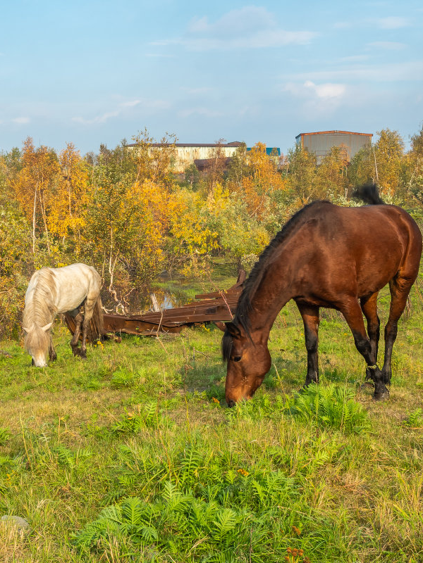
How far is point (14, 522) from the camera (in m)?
3.363
